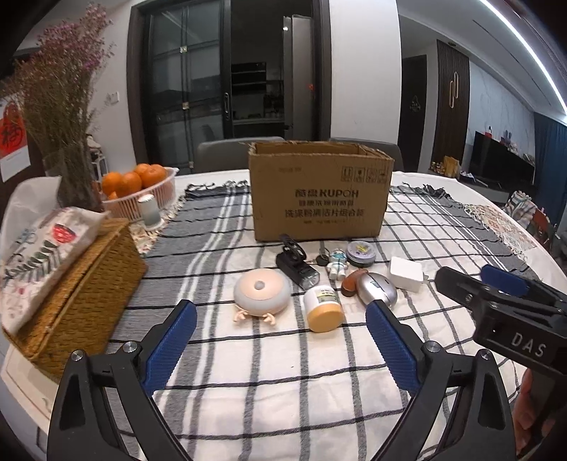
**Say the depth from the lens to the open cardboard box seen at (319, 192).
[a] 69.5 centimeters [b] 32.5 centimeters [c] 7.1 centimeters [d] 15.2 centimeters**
b

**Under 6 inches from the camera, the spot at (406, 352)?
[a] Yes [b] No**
a

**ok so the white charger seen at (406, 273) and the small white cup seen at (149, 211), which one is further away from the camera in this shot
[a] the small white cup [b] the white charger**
a

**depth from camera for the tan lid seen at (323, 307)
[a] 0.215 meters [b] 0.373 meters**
a

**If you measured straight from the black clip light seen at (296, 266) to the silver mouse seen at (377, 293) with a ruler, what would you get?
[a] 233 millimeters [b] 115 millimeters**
b

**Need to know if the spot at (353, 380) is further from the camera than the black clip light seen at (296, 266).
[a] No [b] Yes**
a

